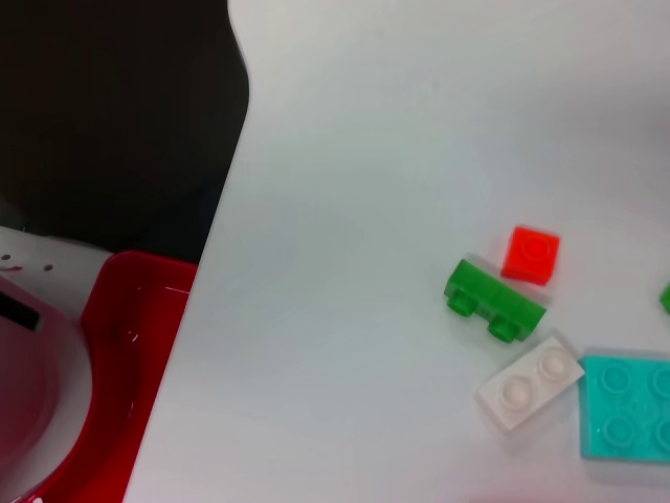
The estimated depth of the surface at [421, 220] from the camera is 232 millimetres.
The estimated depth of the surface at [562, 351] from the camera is 206 millimetres.
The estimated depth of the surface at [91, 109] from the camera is 649 millimetres.
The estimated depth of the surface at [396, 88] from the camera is 251 millimetres.
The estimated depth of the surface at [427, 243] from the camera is 229 millimetres.
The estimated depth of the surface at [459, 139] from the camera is 242 millimetres.
